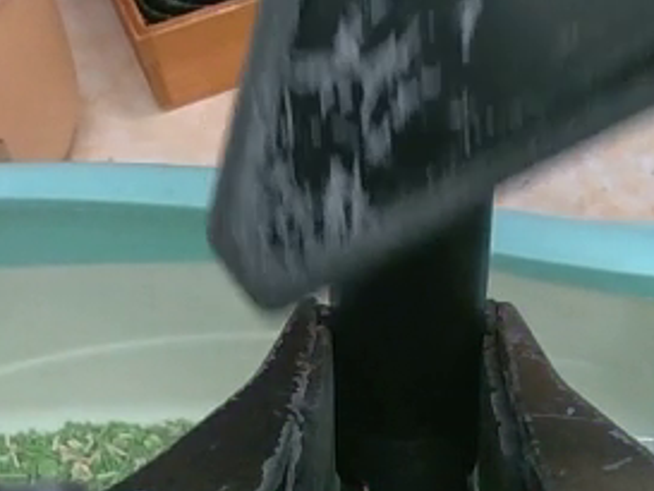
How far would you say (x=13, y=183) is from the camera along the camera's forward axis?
0.239 metres

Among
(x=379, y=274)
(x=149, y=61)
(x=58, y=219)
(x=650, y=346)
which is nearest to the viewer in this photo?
(x=379, y=274)

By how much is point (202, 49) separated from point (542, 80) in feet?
1.271

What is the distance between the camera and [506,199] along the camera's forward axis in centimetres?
42.2

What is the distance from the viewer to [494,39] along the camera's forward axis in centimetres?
8.7

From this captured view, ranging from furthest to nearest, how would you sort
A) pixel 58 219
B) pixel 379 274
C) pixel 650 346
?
pixel 650 346
pixel 58 219
pixel 379 274

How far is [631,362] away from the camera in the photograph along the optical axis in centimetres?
31.6

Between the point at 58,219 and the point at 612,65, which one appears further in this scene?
the point at 58,219

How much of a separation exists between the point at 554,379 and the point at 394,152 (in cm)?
3.7

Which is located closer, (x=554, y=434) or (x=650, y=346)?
(x=554, y=434)

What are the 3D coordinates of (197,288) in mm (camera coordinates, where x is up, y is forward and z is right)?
(-14, 316, -42)

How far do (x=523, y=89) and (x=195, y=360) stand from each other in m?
0.271

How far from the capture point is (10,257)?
301mm

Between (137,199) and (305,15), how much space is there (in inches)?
6.09

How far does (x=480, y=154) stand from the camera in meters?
0.090

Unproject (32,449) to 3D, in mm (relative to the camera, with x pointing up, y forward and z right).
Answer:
(-76, 363, -109)

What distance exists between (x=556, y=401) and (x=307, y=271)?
0.032 metres

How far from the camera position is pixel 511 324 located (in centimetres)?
13.1

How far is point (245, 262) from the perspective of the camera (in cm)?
9.3

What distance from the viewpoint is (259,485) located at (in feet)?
0.268

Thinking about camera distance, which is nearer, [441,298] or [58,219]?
[441,298]

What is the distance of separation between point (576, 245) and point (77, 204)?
0.422 ft

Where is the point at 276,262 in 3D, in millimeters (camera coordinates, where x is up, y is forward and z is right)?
(-2, 93, -5)
